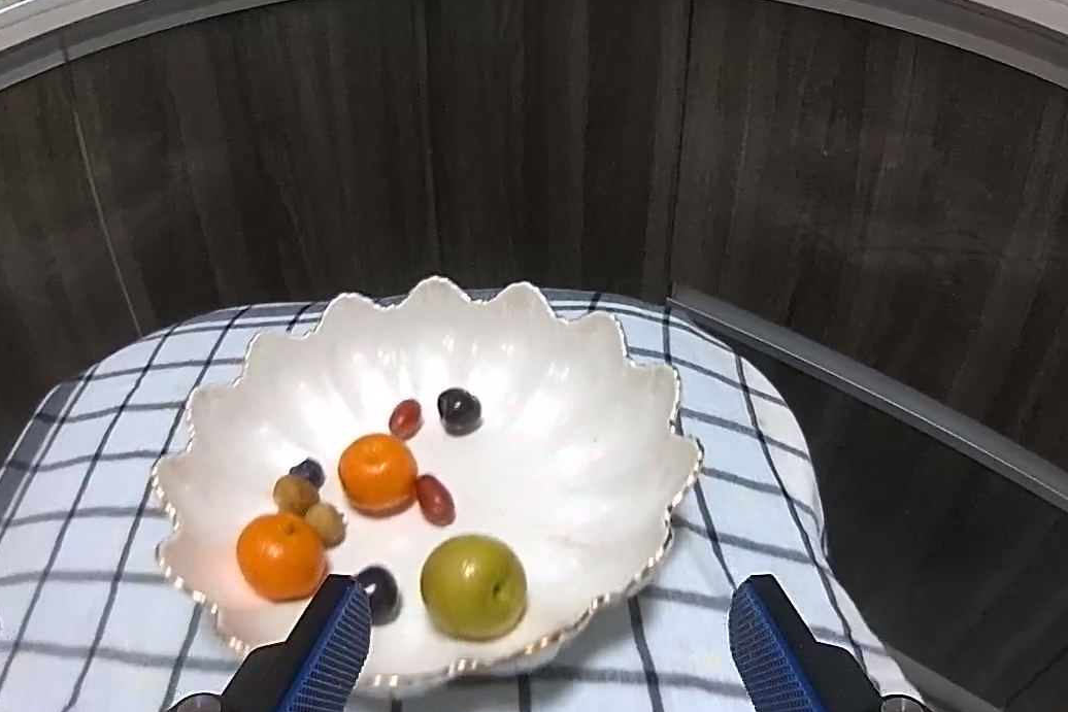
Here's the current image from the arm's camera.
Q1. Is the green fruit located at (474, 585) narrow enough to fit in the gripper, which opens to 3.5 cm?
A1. no

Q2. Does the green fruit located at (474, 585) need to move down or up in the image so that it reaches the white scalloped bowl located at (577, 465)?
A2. up

